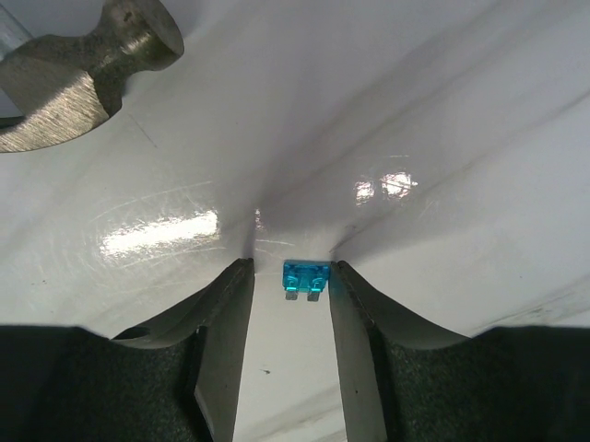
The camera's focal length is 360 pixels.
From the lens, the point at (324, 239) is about 144 mm away.
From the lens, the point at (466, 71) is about 110 mm away.
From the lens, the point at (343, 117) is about 117 mm away.
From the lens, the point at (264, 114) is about 116 mm away.
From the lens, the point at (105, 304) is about 160 mm away.
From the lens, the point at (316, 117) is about 117 mm away.
